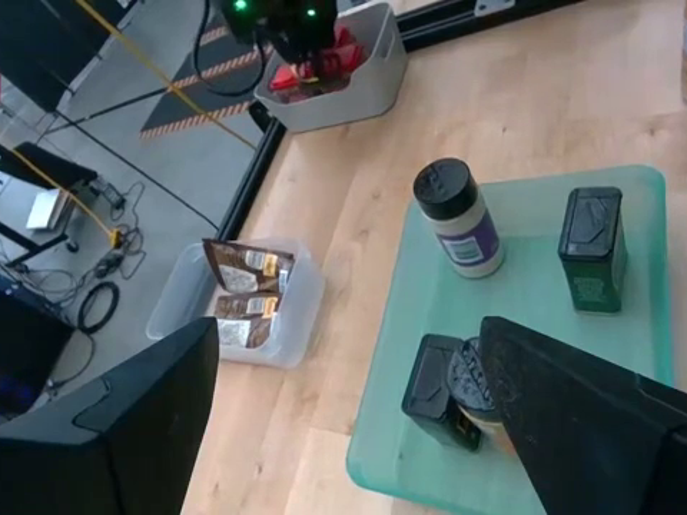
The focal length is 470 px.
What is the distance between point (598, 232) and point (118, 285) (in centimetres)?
243.8

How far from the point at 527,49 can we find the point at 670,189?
260mm

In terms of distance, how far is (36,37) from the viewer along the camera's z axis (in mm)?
4547

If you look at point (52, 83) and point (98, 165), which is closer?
point (98, 165)

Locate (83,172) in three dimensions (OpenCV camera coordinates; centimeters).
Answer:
(-180.5, -59.2, 306.6)

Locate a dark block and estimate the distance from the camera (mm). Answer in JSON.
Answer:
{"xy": [593, 246], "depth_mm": 310}

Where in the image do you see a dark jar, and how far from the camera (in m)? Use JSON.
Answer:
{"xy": [454, 392], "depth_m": 0.285}

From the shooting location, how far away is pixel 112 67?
15.447 feet

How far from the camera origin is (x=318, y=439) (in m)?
0.412

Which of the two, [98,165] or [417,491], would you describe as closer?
[417,491]

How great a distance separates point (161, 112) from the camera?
10.994 ft

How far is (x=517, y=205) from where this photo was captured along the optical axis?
0.410 metres

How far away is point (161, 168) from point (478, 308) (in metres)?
2.809

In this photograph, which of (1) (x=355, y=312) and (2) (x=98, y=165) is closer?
(1) (x=355, y=312)

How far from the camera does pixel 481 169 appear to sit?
1.632 feet

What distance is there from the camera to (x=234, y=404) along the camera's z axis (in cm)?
47.7

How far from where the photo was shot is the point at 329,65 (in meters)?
0.598

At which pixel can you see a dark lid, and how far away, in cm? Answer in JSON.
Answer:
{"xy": [457, 209], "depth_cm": 35.5}

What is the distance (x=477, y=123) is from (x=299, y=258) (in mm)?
254

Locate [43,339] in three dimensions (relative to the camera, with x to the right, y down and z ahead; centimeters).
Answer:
(-152.1, 41.8, 221.0)
